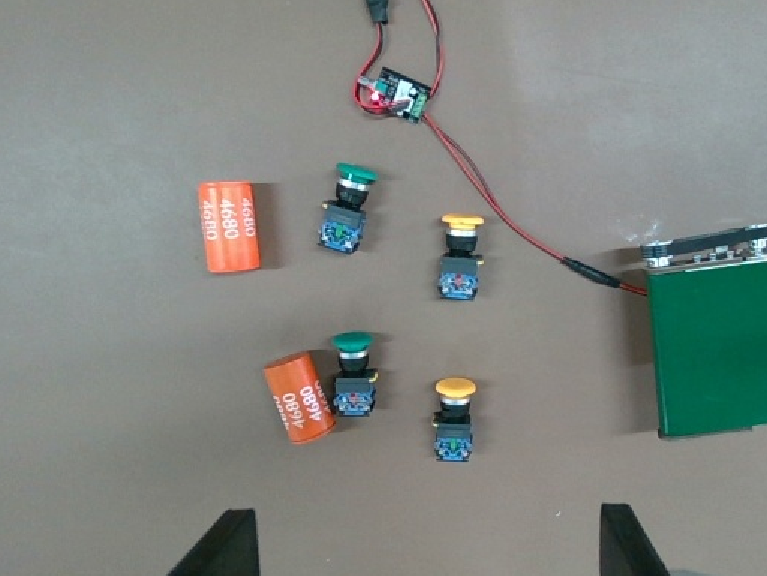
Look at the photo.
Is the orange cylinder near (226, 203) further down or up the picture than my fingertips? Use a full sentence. The orange cylinder near (226, 203) is further up in the picture.
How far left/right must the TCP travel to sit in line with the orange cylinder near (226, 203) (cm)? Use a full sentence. The side-to-side move that centers the gripper on the orange cylinder near (226, 203) is 20.7 cm left.
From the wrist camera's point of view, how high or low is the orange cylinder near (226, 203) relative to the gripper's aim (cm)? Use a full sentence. In the gripper's frame, the orange cylinder near (226, 203) sits relative to its pointing line, up or down, at 11.8 cm up.
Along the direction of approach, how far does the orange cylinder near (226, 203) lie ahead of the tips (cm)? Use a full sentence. The approach-axis offset between the TCP and the orange cylinder near (226, 203) is 36.4 cm.
